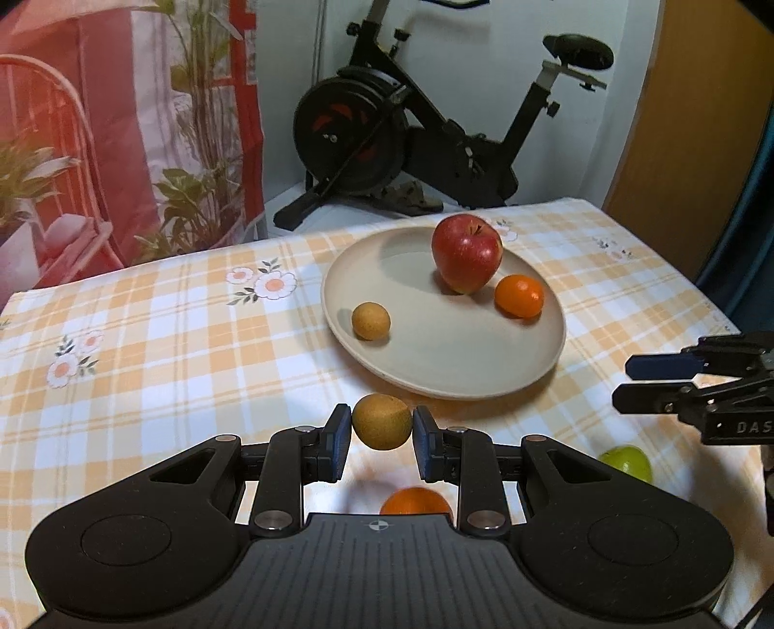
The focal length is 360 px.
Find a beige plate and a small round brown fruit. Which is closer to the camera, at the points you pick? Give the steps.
Beige plate: pixel (450, 346), depth ~ 26.8 cm
Small round brown fruit: pixel (380, 418), depth ~ 14.6 cm
Depths: 14.6 < 26.8
Answer: small round brown fruit
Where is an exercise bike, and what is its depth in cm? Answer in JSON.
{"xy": [353, 136], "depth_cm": 114.2}
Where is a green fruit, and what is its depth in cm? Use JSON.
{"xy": [630, 459], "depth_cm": 16.3}
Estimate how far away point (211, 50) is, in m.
0.508
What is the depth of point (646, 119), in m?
0.521
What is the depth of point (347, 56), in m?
1.200
